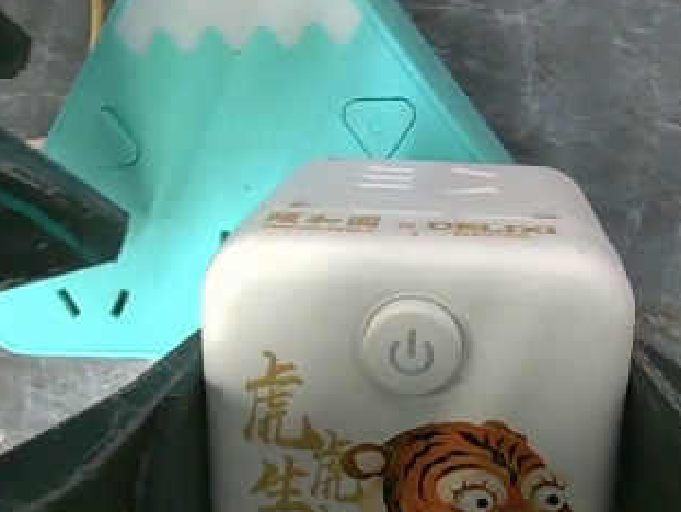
From the lens, pixel (287, 108) is about 192 millimetres away.
Measured from the camera, pixel (498, 176) is 144 millimetres away.
The picture puts pixel (123, 300) at a depth of 214 millimetres.
From the lens, pixel (651, 366) is about 115 millimetres away.
